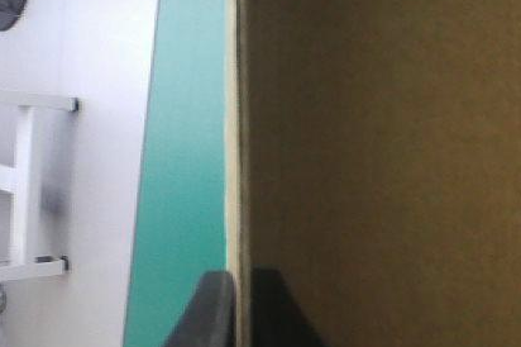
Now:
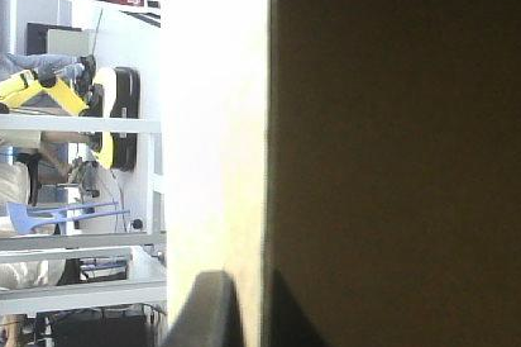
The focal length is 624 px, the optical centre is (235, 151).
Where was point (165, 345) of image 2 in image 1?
on the gripper
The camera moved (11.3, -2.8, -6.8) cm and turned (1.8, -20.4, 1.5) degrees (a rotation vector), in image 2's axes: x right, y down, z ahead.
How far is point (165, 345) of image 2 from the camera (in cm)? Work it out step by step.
In image 1: it moves with the camera, so can't triangulate
Estimated depth ~ 8.9 cm
